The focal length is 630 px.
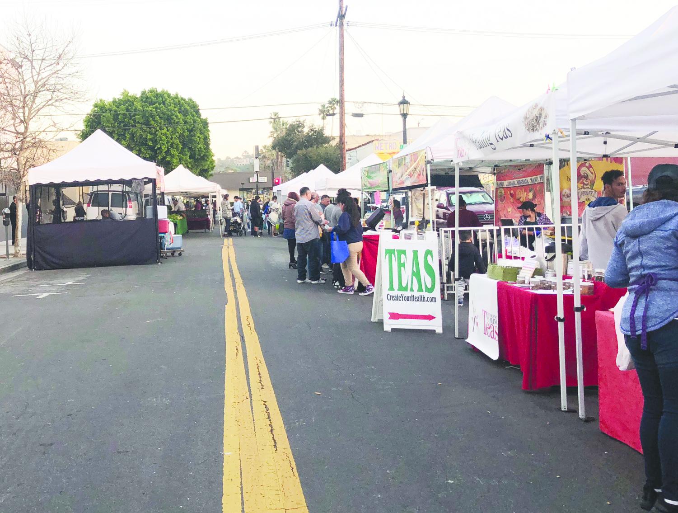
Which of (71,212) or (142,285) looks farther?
(71,212)

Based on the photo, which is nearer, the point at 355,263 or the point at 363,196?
the point at 355,263

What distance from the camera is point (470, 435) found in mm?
4426

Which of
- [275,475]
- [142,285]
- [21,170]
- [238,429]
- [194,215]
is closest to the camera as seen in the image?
[275,475]

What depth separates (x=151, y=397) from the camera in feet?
17.5

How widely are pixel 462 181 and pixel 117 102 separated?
36.6 metres

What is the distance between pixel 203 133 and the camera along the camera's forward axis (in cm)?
5069

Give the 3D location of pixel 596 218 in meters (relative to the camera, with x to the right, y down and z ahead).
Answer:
(2.82, -0.42, 6.89)

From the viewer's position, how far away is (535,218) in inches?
463

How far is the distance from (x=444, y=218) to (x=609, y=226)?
504 inches

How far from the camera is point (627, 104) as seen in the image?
504 cm

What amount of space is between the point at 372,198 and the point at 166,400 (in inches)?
849

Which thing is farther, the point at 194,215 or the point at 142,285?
the point at 194,215

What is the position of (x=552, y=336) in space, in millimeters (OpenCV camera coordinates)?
(1830, 690, 5395)

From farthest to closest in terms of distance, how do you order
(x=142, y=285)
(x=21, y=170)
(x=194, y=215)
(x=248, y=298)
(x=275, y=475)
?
1. (x=194, y=215)
2. (x=21, y=170)
3. (x=142, y=285)
4. (x=248, y=298)
5. (x=275, y=475)

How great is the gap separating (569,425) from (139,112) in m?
46.6

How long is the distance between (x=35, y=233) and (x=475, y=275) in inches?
541

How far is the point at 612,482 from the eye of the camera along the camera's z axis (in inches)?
145

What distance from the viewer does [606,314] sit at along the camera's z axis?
4.41 meters

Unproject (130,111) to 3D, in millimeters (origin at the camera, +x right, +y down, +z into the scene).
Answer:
(-15494, -10765, 46656)

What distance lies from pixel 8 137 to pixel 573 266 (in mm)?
20019

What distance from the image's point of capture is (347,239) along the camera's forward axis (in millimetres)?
10461

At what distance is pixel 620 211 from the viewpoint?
268 inches
